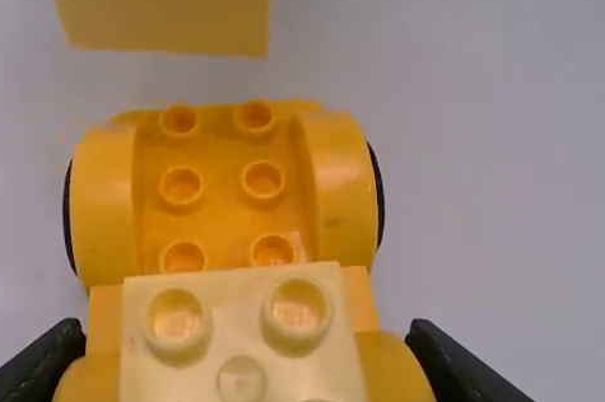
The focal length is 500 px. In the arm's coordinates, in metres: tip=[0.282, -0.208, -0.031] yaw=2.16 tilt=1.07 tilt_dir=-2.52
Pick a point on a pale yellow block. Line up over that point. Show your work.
Pale yellow block: at (242, 381)
Going straight down, the gripper lands at: (241, 349)
Error right in the picture ≈ 0.002 m
Error up in the picture ≈ -0.012 m
Picture right, in the arm's axes = (cos(yaw), sin(yaw)) = (cos(2.16), sin(2.16)) = (-0.556, 0.831)
Picture up, in the arm's axes = (-sin(yaw), cos(yaw)) = (-0.831, -0.556)
Move = error right × picture right + error up × picture up = 0.002 × (-0.556, 0.831) + (-0.012) × (-0.831, -0.556) = (0.009, 0.008) m
Goal = tip + move = (0.282, -0.208) + (0.009, 0.008) = (0.291, -0.200) m
Length of the move = √(0.009² + 0.008²) = 0.012 m
Lined up already (within 0.02 m)? 0.012 < 0.02, so yes
